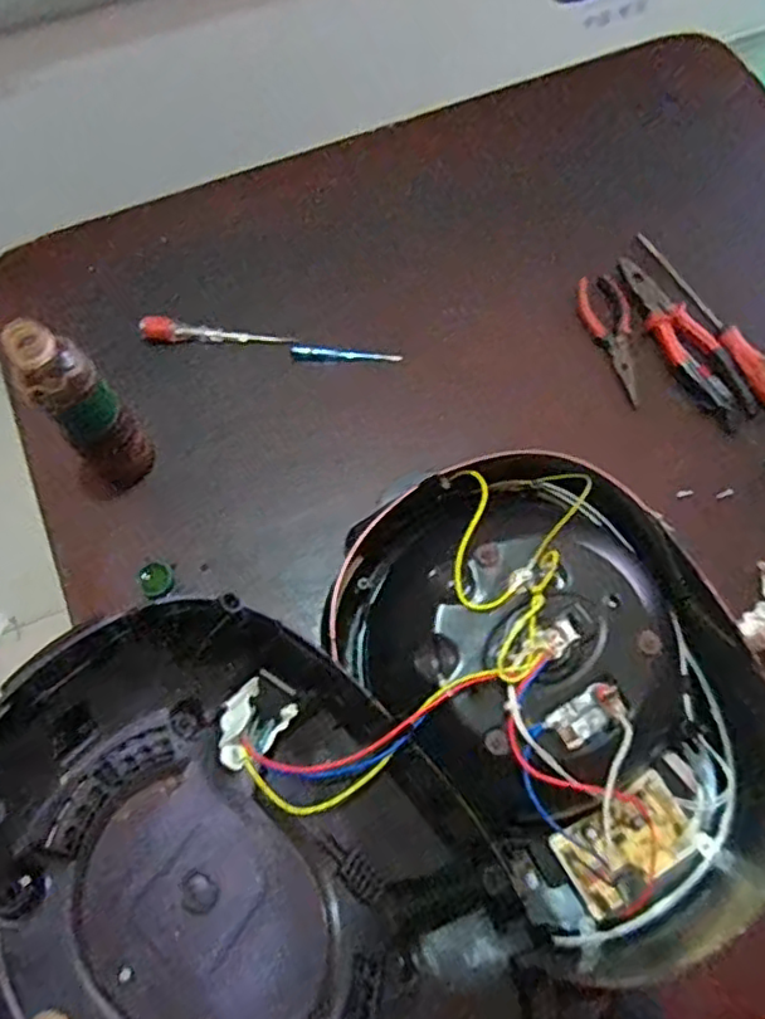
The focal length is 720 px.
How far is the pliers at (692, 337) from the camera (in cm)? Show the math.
Opposite edges: (623, 257), (742, 419)
Physical size across the view ≈ 20.8 cm
Size in pixels = √((742 − 623)² + (419 − 257)²) = 201 px
Distance = focal length × physical size ÷ size in pixels = 720 × 20.8 ÷ 201 = 74.5 cm
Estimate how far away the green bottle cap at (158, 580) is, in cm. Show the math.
Opposite edges: (156, 561), (156, 600)
Physical size across the view ≈ 3.6 cm
Size in pixels = 600 − 561 = 39 px
Distance = focal length × physical size ÷ size in pixels = 720 × 3.6 ÷ 39 = 66.5 cm
